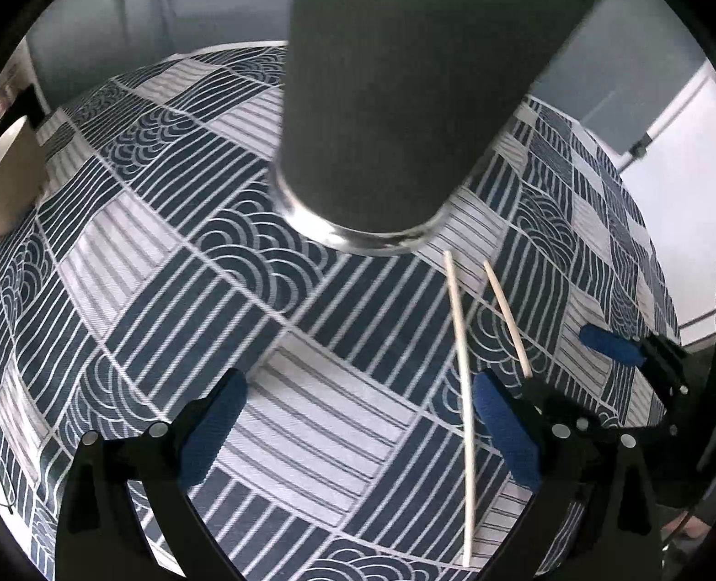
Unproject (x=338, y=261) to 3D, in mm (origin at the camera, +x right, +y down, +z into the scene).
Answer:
(-10, -15, 143)

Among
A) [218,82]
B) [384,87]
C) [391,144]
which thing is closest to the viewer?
[384,87]

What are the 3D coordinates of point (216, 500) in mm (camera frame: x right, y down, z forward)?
(-65, 96, 90)

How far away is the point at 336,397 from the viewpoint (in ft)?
0.393

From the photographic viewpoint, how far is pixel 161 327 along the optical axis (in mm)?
112

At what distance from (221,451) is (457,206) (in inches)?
7.76

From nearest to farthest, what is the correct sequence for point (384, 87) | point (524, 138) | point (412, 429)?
point (384, 87), point (412, 429), point (524, 138)

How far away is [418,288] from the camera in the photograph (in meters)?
0.148

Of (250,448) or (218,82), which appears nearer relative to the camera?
(250,448)

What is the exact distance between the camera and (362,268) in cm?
14.5

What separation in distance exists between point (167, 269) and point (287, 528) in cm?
14.1

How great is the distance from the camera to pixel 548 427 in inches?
2.55

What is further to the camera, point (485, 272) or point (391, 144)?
point (485, 272)

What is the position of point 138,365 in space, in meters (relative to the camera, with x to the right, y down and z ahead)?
(-0.106, 0.036, 0.102)

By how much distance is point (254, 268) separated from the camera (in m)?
0.132

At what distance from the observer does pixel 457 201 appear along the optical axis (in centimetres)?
17.9

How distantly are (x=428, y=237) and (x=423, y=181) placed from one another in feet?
0.182

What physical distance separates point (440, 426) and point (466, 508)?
0.054 meters

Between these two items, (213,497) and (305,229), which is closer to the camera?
(213,497)

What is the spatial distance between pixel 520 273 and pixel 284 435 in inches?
6.77

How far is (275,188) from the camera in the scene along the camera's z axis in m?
0.148

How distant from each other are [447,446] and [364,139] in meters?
0.142

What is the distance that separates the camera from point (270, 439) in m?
0.107
